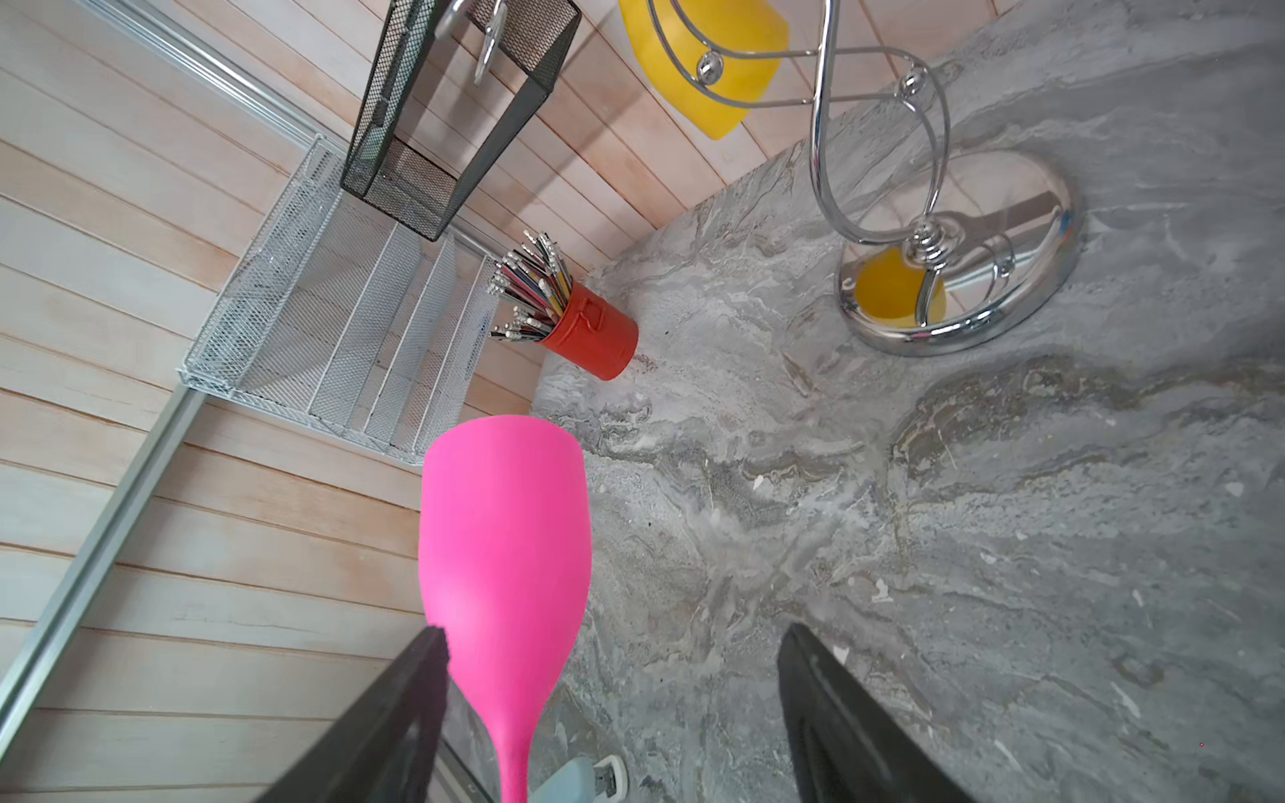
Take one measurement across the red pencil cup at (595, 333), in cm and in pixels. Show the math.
True span ≈ 8.5 cm
Edges: (577, 364), (612, 305)
Apparent span = √((612 − 577)² + (364 − 305)²) = 69 px
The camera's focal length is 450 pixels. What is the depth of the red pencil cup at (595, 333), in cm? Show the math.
Distance = focal length × true span ÷ apparent span = 450 × 8.5 ÷ 69 = 55.4 cm
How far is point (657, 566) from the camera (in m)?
0.43
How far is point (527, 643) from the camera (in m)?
0.17
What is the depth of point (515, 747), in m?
0.16
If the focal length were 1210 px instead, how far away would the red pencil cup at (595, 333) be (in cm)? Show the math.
Distance = focal length × true span ÷ apparent span = 1210 × 8.5 ÷ 69 = 149.1 cm
